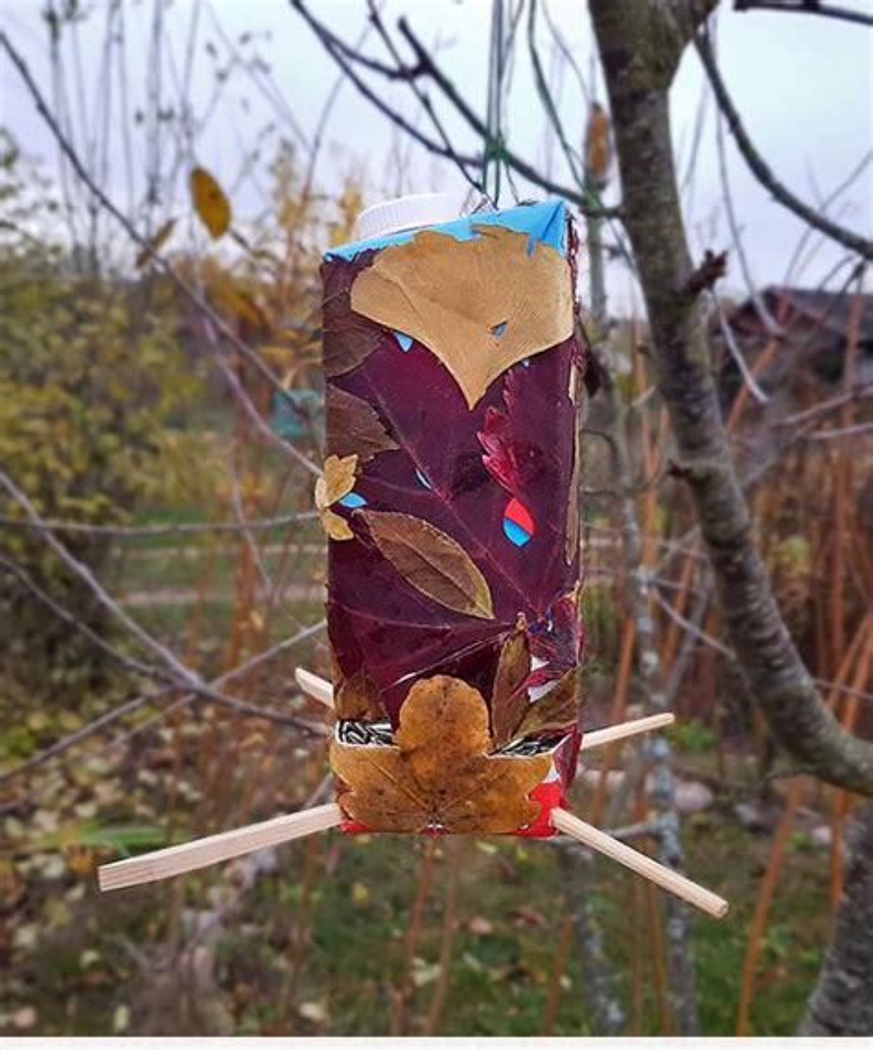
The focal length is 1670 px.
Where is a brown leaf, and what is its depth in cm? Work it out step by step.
Pixel: (472, 299)
Edge pixels: (352, 286), (571, 312)
Size in pixels = sqrt((571 - 352)**2 + (312 - 286)**2) = 221 px
Real size ~ 6.8 cm
Depth = focal length * real size / size in pixels = 1670 * 6.8 / 221 = 51.4 cm
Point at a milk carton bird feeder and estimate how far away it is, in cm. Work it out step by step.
Pixel: (448, 538)
Edge pixels: (437, 831), (453, 201)
Size in pixels = sqrt((453 - 437)**2 + (831 - 201)**2) = 630 px
Real size ~ 19.5 cm
Depth = focal length * real size / size in pixels = 1670 * 19.5 / 630 = 51.7 cm
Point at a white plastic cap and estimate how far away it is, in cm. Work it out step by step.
Pixel: (407, 214)
Edge pixels: (358, 225), (463, 201)
Size in pixels = sqrt((463 - 358)**2 + (225 - 201)**2) = 108 px
Real size ~ 3.4 cm
Depth = focal length * real size / size in pixels = 1670 * 3.4 / 108 = 52.6 cm
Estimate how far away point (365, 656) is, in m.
0.521
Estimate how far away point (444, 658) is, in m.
0.516
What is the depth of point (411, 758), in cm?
51.2
